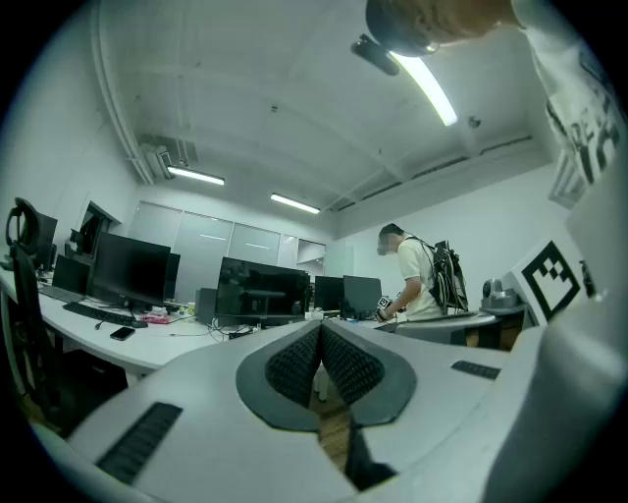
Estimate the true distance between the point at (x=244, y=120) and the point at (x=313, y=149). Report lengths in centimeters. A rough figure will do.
Looks like 139 cm.
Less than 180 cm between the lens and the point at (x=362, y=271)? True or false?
false
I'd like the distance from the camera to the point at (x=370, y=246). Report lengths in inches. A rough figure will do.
Depth: 134 in.
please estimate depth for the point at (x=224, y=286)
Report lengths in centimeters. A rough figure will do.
The camera is 79 cm from the point at (x=224, y=286).
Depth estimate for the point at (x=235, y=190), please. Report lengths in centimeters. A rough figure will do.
Approximately 330 cm.
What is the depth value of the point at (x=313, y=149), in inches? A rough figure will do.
103 in from the camera.
